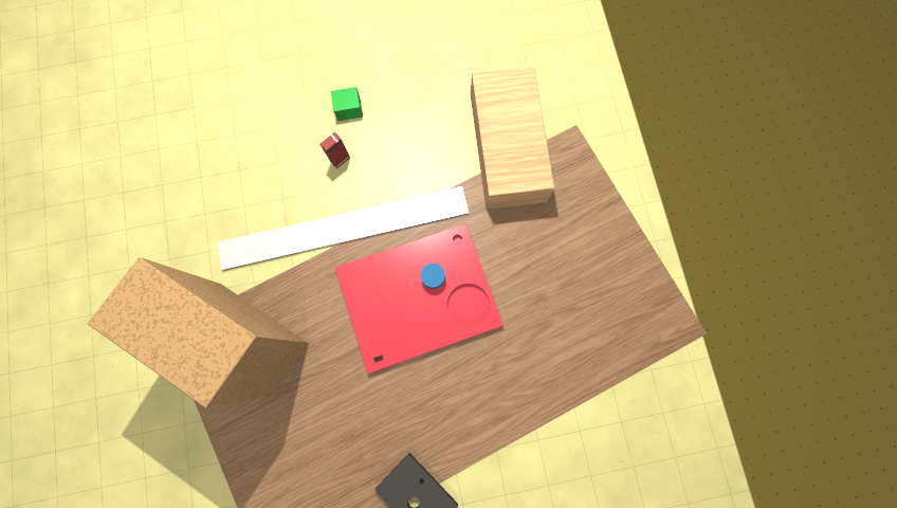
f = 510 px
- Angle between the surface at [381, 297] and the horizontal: 0 degrees
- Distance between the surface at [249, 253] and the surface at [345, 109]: 0.201 metres
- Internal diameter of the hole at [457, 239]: 0.011 metres
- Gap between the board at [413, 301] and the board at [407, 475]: 0.092 metres
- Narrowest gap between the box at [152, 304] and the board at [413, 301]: 0.053 metres
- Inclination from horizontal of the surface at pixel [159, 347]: 0 degrees
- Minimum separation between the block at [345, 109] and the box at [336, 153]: 0.040 metres
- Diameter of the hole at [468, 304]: 0.047 metres
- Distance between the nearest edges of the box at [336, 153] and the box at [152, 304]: 0.184 metres
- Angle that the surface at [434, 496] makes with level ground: 0 degrees
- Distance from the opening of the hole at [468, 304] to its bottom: 0.007 metres
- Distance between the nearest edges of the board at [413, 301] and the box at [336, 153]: 0.116 metres
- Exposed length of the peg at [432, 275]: 0.015 metres
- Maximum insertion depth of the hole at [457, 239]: 0.007 metres
